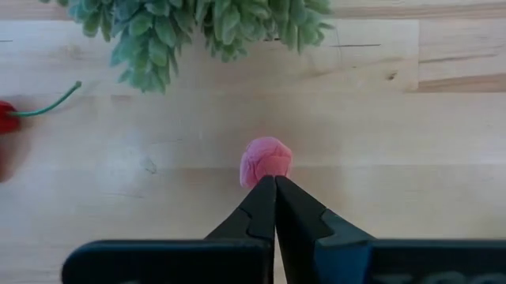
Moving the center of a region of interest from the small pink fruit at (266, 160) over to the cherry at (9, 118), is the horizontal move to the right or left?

left

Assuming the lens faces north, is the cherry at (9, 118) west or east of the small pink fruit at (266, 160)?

west

